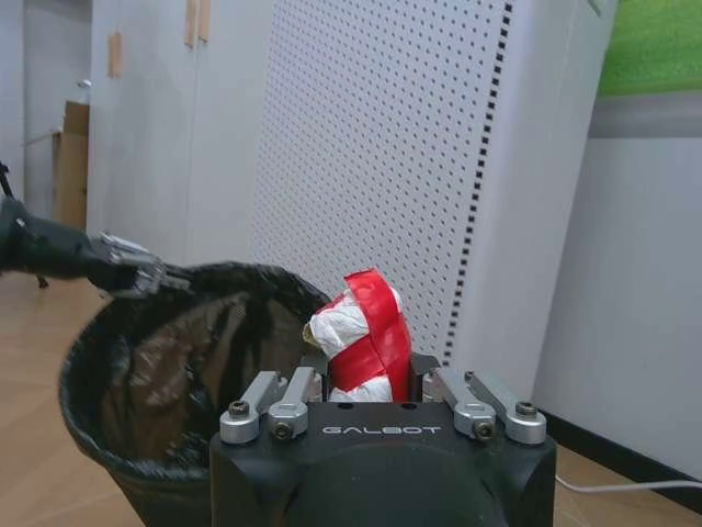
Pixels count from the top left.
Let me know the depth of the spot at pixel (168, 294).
About 455 mm.
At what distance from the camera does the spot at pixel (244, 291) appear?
About 460 mm.
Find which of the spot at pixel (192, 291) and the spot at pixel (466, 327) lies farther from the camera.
The spot at pixel (466, 327).
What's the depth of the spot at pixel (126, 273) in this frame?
About 419 mm.
